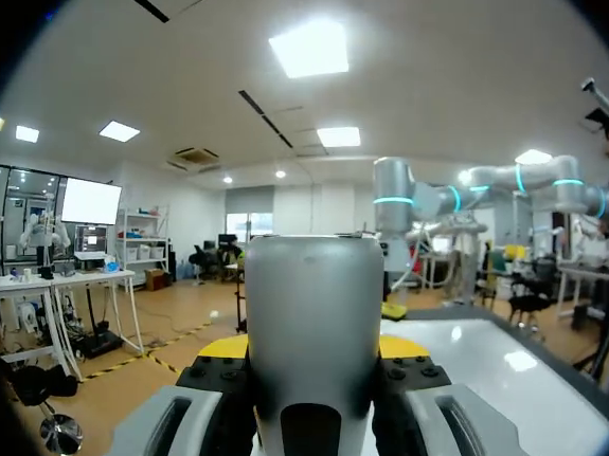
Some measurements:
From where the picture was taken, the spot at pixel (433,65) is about 142.7 cm away.
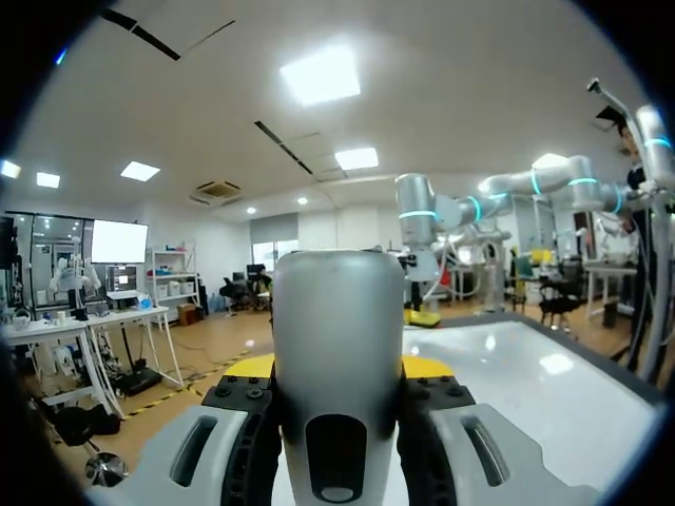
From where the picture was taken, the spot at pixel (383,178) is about 394.0 cm away.
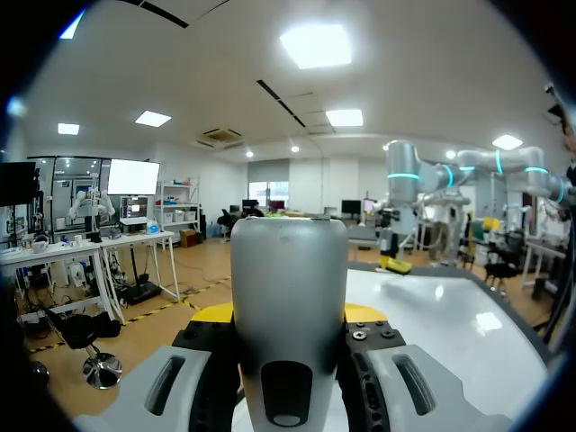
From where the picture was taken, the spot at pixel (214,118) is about 293.4 cm away.
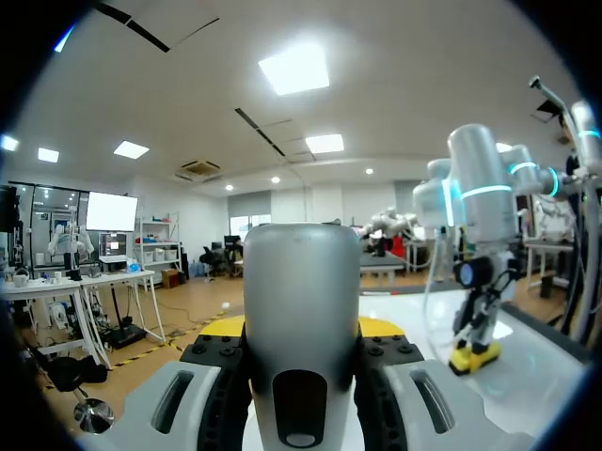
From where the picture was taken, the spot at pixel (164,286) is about 344.0 cm away.
